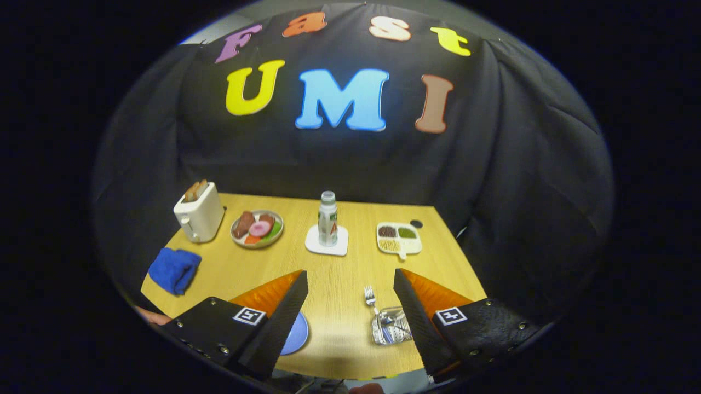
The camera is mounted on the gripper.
Operator: What's the camera's distance to the fork located at (371, 297) in centimetres? Roughly is fine.
Robot: 36 centimetres
Operator: Along the viewing direction, how far away is the white coaster located at (335, 249) in centimetres? Roughly is fine.
Robot: 55 centimetres
Operator: Which would the camera see as farther away: the divided tray located at (398, 238) or the table located at (339, 273)?
Robot: the divided tray
Operator: How far away does the blue plate located at (296, 334) sit from the point where this was shot in centimetres? Roughly is fine.
Robot: 26 centimetres
Operator: What is the distance between the camera and the spot at pixel (234, 187) in centimetres? Roughly is fine.
Robot: 73 centimetres
Operator: Say the depth of the bottle located at (327, 219). Measure in centimetres. Roughly is fine.
Robot: 48 centimetres
Operator: What is the depth value of the spot at pixel (448, 243) in centimetres? Roughly is fine.
Robot: 61 centimetres
Operator: Distance from camera to the spot at pixel (403, 332): does it exceed 50 centimetres? (yes/no)
Robot: no
